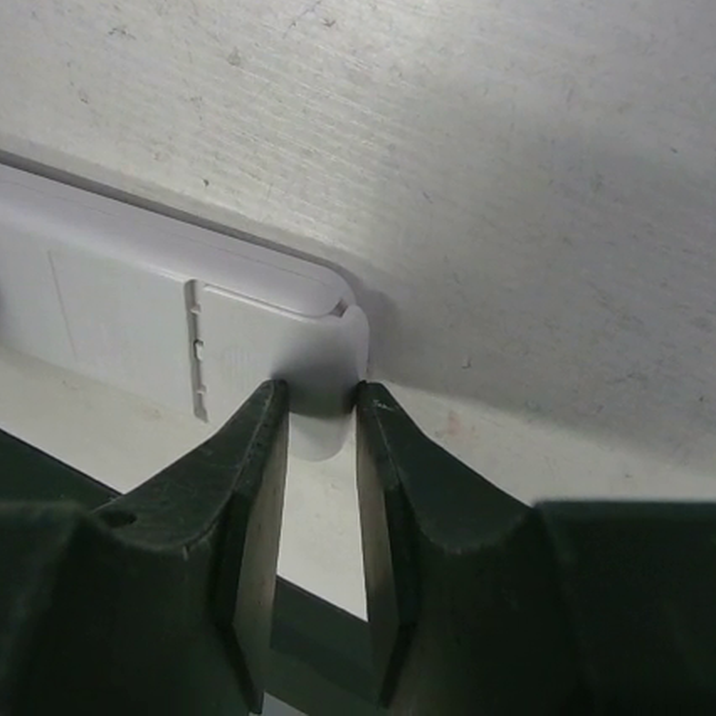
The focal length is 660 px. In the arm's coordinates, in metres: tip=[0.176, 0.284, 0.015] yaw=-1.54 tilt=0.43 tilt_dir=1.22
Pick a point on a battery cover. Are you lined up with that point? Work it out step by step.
Battery cover: at (276, 338)
Where the gripper would land: (319, 393)
Gap right in the image ~ -0.008 m
Gap up in the image ~ 0.017 m
Image right, in the arm's axes = (cos(yaw), sin(yaw)) = (cos(-1.54), sin(-1.54)) = (0.031, -1.000)
Image up, in the arm's axes = (-sin(yaw), cos(yaw)) = (1.000, 0.031)
Move = gap right * image right + gap up * image up = -0.008 * (0.031, -1.000) + 0.017 * (1.000, 0.031) = (0.017, 0.009) m
New position = tip + move = (0.176, 0.284) + (0.017, 0.009) = (0.193, 0.293) m
Length of the move = sqrt(0.017**2 + 0.009**2) = 0.019 m
Lined up (within 0.02 m)? 0.019 < 0.02, so yes
